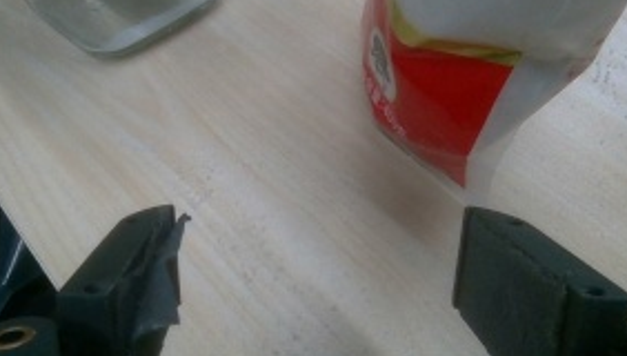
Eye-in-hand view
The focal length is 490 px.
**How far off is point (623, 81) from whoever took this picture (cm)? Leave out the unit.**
20.8

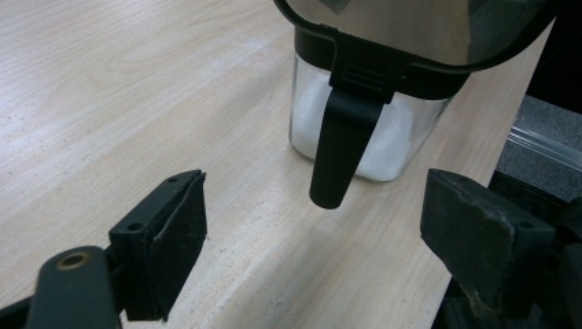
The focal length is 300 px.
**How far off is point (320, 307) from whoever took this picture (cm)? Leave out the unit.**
13.5

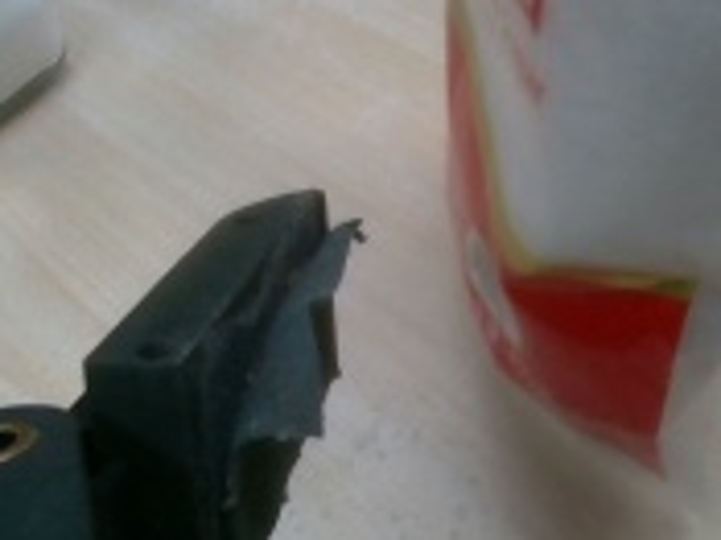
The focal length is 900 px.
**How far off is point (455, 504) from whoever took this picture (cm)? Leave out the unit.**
17.0

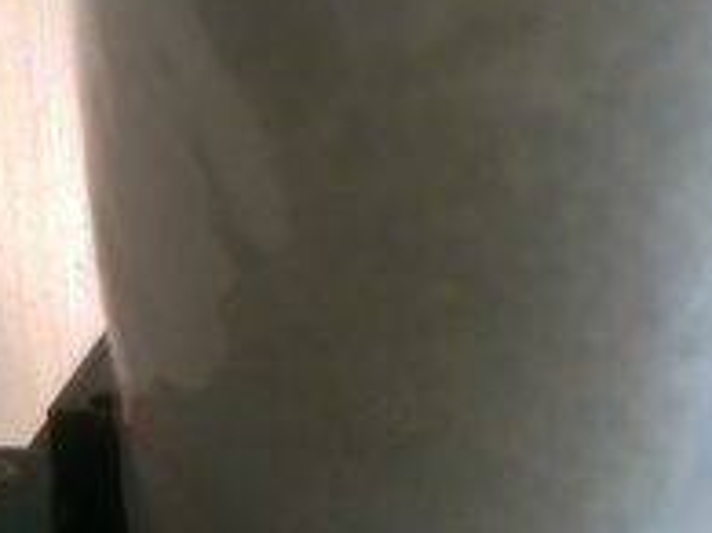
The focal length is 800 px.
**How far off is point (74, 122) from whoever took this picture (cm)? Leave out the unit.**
18.7

